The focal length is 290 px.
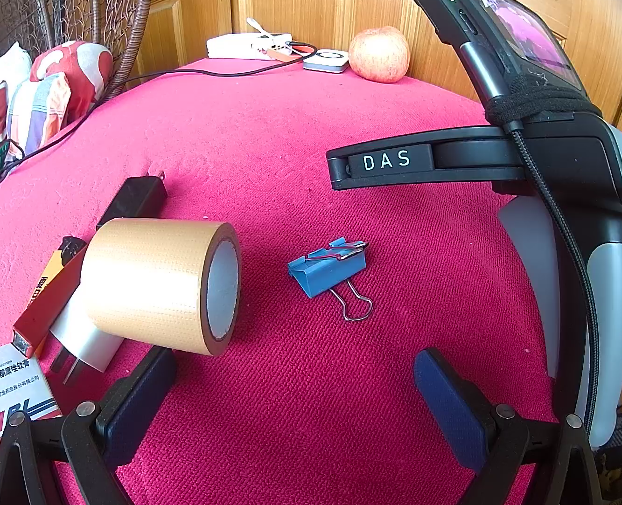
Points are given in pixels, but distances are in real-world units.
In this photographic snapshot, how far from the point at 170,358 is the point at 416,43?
0.49 m

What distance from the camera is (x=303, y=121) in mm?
242

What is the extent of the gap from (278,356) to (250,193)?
10.5 centimetres

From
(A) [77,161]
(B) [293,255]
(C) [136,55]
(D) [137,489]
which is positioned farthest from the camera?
(C) [136,55]

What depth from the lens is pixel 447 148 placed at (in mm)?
88

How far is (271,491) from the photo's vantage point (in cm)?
7.6

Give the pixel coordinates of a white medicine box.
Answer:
[16, 386]

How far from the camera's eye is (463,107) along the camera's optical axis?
1.027 feet

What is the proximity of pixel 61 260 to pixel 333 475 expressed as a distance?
0.18 m

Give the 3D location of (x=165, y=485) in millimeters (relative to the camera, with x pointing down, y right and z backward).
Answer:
(88, -55, -72)

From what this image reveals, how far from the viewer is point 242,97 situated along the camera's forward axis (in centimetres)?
28.4

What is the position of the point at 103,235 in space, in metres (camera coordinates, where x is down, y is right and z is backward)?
(-0.008, -0.077, -0.087)

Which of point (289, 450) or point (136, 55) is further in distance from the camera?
point (136, 55)

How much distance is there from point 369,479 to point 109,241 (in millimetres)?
130

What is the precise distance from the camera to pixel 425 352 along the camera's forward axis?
0.331 feet

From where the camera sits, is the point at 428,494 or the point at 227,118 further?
the point at 227,118

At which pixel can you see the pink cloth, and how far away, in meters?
(299, 386), 0.104 meters

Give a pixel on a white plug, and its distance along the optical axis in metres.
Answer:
[81,340], 0.084 metres

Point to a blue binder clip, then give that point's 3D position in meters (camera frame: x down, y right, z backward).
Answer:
(328,270), at (0.008, 0.008, -0.126)

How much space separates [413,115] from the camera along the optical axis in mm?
270

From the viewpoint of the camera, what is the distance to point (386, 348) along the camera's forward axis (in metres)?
0.12

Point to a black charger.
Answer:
[135,199]

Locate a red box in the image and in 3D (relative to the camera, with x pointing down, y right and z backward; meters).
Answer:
(51,300), at (0.019, -0.113, -0.086)
